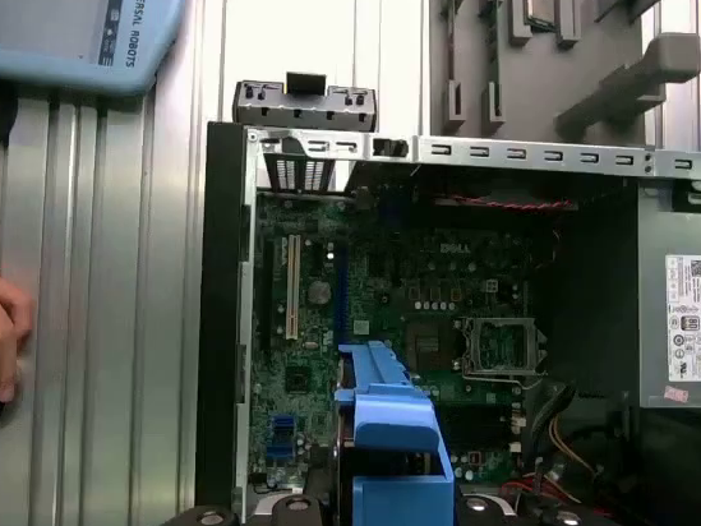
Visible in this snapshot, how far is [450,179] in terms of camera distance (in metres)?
0.30

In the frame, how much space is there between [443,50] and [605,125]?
0.556 ft

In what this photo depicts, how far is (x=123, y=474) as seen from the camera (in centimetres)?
41.6

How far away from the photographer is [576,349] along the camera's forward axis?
37.1 cm

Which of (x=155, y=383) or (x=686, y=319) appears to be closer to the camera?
(x=686, y=319)

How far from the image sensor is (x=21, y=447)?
1.340ft

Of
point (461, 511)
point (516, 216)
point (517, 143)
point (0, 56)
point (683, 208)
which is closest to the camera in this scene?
point (461, 511)

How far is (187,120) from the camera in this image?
444 millimetres

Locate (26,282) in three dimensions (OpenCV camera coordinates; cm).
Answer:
(-27.2, 1.7, 41.8)

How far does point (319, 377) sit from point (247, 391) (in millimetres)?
156

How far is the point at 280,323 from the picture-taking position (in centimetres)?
41.6

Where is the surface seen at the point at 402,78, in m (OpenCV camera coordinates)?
(0.048, -0.171, 0.470)

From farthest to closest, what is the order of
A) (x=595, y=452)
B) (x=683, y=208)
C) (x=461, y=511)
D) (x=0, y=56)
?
1. (x=595, y=452)
2. (x=0, y=56)
3. (x=683, y=208)
4. (x=461, y=511)

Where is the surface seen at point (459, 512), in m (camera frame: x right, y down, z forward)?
(0.023, 0.053, 0.106)

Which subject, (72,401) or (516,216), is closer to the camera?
(516,216)

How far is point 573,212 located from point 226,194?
0.26 m

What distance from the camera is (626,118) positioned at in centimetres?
47.5

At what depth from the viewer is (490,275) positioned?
441 millimetres

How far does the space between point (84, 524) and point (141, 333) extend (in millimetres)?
164

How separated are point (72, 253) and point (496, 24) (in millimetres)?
422

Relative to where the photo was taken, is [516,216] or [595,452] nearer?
[516,216]

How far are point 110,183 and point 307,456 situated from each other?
11.25 inches

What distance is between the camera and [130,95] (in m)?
0.41
